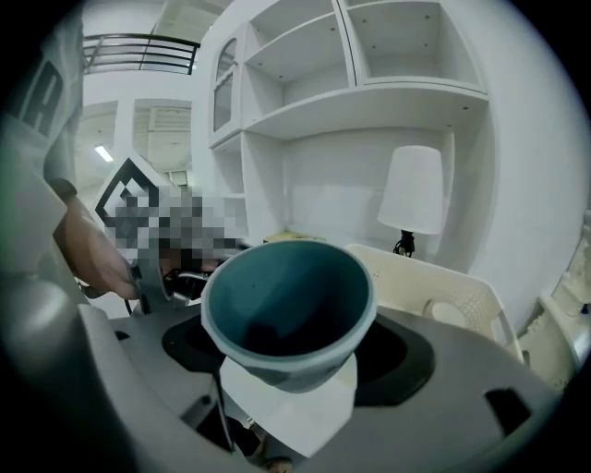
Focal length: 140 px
Taking depth into account, what's the distance between the surface at (386, 266) and the surface at (388, 303)? 108 mm
If you measured from the camera, would the surface at (263, 219) or the surface at (365, 176) be closer? The surface at (365, 176)
What's the length of the vector from the surface at (397, 302) to the surface at (292, 235)? 521 mm
For this image, determine the depth of the surface at (388, 303). 310 mm
Tell me how far into the scene the surface at (386, 266) sits, measured from the camera. 302 mm
